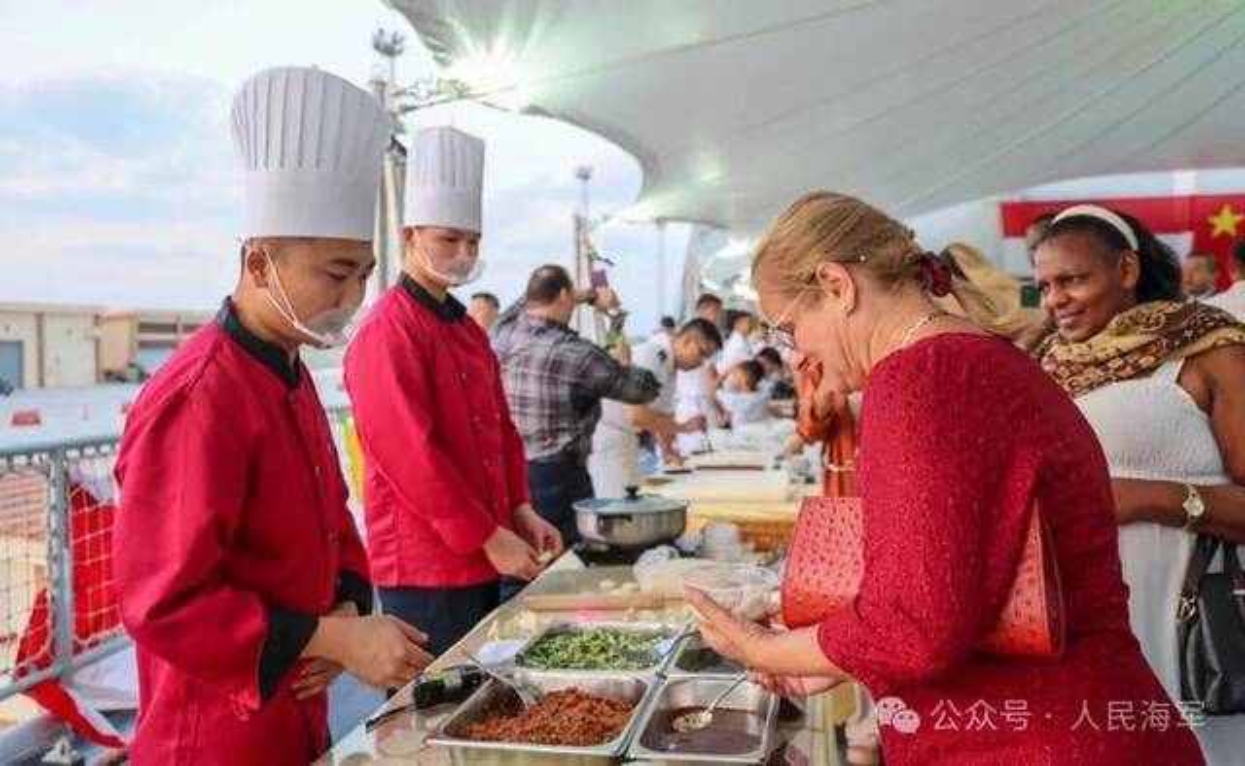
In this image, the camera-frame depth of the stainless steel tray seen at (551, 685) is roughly 1.72 m.
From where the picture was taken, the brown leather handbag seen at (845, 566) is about 1.37 m away.
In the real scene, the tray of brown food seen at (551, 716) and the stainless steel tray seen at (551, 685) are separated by 0.12 m, point to point.
